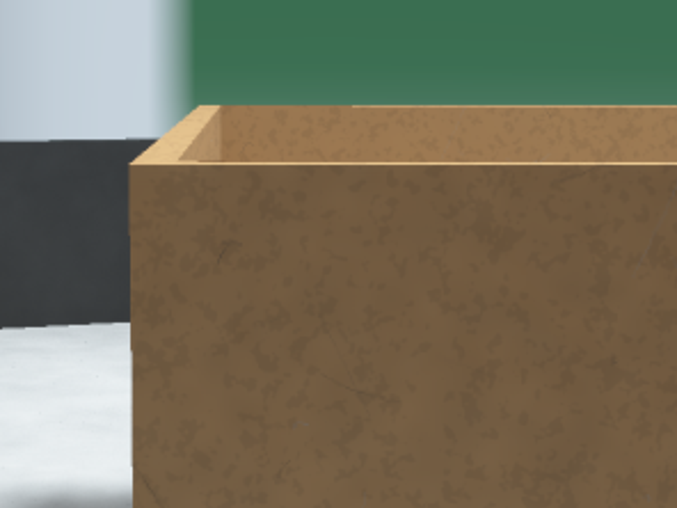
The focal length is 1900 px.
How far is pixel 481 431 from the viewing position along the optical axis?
360 mm

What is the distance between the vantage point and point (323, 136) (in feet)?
2.443

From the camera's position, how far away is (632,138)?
2.459ft

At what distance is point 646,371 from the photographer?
14.18 inches

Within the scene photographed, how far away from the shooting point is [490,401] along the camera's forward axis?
1.180 ft

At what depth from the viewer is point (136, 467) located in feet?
1.176

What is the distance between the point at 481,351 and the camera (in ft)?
1.176

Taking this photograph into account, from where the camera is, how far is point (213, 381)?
35.7 cm

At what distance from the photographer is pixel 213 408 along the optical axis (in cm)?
35.8
